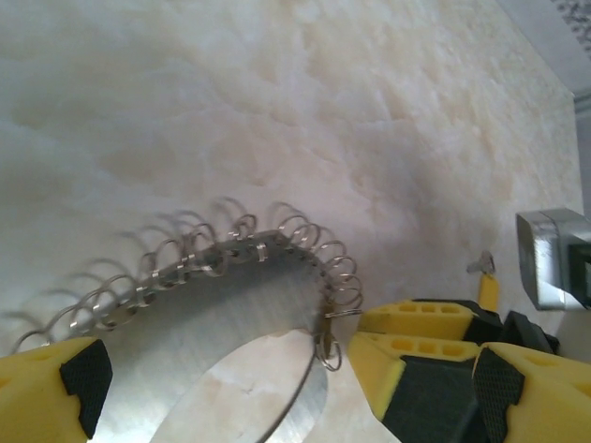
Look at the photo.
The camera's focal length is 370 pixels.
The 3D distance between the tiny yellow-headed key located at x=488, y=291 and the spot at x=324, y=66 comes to 10.3in.
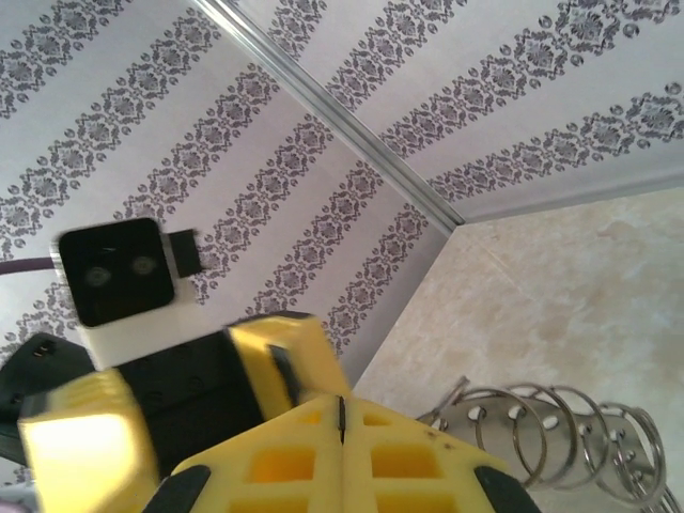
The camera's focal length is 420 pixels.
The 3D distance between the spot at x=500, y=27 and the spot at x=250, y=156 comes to 18.1in.
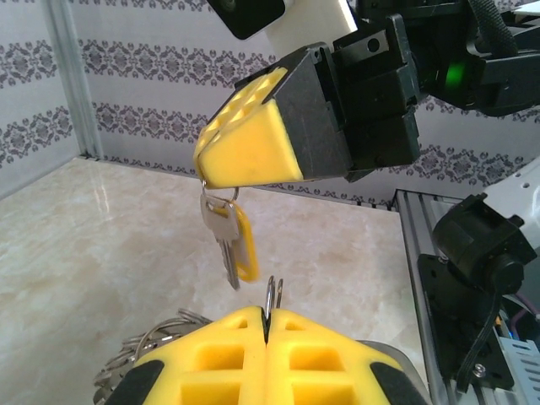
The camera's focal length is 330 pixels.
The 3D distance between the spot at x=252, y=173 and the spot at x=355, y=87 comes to 2.8in.
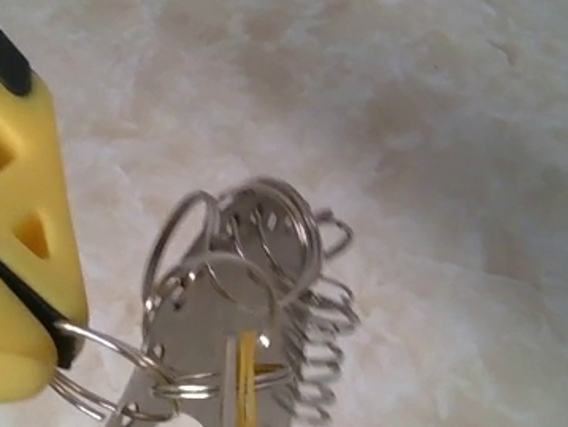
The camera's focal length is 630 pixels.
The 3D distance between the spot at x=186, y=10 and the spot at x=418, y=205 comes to 10.2in.
